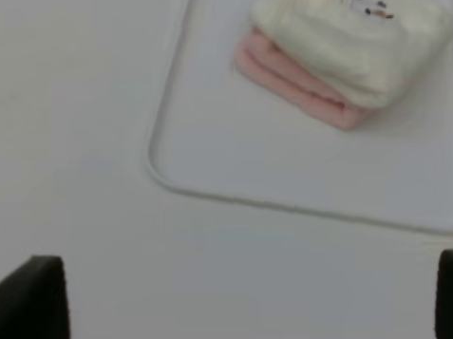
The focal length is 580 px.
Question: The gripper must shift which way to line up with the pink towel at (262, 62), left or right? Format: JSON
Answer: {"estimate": "right"}

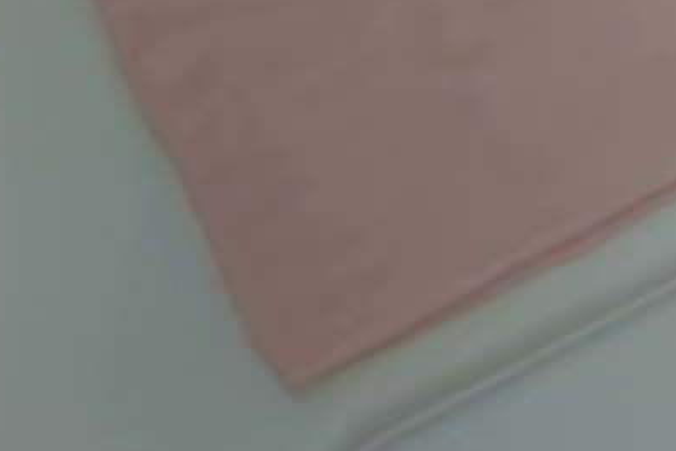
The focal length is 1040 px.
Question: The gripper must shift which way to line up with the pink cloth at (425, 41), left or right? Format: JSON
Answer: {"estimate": "right"}

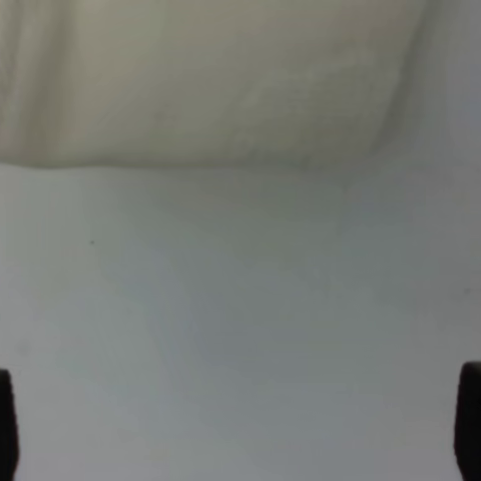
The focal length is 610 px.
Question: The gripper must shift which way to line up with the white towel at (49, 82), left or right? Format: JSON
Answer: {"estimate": "left"}

